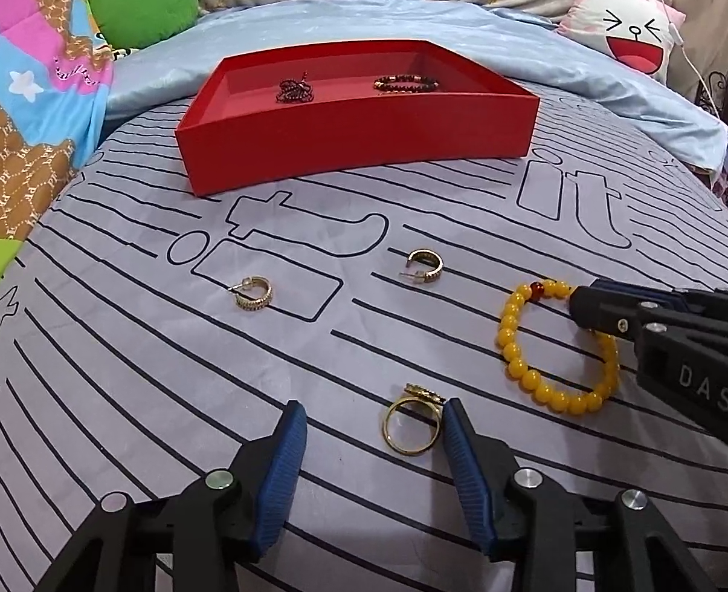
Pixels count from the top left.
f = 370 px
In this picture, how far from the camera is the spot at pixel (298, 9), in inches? 30.6in
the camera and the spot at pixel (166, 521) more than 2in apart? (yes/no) yes
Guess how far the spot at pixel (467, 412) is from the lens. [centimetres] 12.6cm
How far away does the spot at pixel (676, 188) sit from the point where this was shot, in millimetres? 246mm
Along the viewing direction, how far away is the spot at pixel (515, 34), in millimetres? 645mm
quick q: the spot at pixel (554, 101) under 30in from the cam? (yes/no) yes
